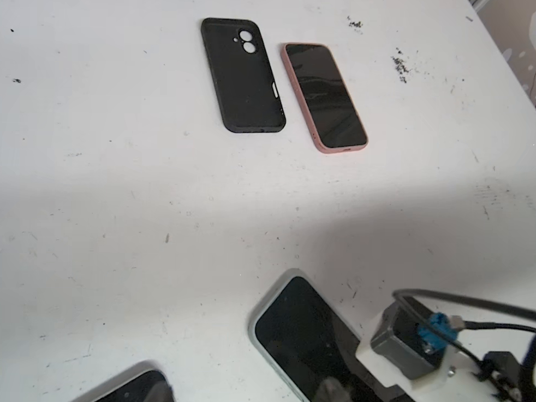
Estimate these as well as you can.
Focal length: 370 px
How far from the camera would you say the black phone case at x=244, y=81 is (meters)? Approx. 0.424m
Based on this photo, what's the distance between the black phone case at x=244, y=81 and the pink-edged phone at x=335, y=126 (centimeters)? Approx. 11.9cm
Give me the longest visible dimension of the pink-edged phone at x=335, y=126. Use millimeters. Approx. 150mm
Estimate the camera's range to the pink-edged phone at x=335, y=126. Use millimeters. Approx. 439mm
